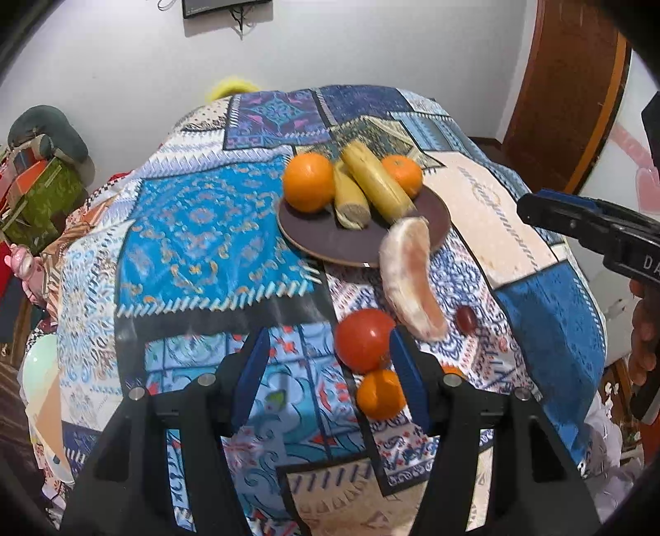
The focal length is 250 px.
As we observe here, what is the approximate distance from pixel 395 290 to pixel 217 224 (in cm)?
20.7

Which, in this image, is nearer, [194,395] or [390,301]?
[194,395]

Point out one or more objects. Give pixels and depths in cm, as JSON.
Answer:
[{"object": "small orange", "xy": [380, 394], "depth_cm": 15.0}, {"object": "red tomato", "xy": [364, 339], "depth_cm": 16.6}, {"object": "patchwork cloth", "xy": [199, 231], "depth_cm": 25.5}]

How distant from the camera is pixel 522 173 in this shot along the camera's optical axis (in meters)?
1.550

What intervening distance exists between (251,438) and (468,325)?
0.650ft

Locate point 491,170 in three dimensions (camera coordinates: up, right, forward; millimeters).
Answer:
(175, 292, 371)

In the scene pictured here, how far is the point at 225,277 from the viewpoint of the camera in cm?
23.1

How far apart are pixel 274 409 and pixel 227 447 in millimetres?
50

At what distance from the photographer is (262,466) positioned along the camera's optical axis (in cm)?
13.1

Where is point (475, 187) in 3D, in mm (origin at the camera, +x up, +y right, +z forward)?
(123, 226, 336)

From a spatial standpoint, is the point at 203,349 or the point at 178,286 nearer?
the point at 203,349

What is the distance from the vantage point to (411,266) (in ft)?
0.628

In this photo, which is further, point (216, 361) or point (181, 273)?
point (181, 273)

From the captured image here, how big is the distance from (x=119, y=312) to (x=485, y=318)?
36.4cm

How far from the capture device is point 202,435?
0.048m

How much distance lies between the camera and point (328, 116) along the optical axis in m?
0.471

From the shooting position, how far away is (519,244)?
273mm

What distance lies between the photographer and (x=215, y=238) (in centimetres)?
25.4
